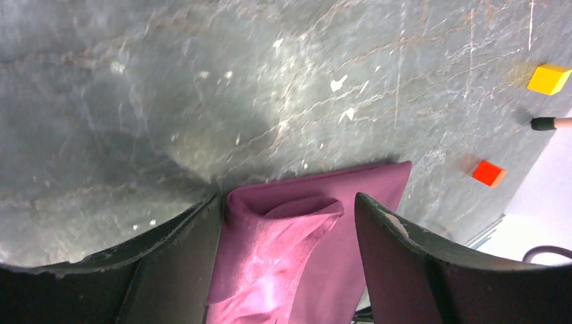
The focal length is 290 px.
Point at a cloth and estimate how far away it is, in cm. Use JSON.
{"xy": [289, 280], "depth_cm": 20.8}
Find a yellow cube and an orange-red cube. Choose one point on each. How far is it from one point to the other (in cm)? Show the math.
Yellow cube: pixel (551, 74), depth ≈ 31.6 cm
Orange-red cube: pixel (489, 173), depth ≈ 37.1 cm
Difference across the image ≈ 11.5 cm
Depth difference = 37.1 − 31.6 = 5.5 cm
Total distance = √(difference across the image² + depth difference²) = √(11.5² + 5.5²) = 12.7 cm
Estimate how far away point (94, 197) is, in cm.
11.6
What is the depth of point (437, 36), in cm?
19.1
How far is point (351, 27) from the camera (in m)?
0.146
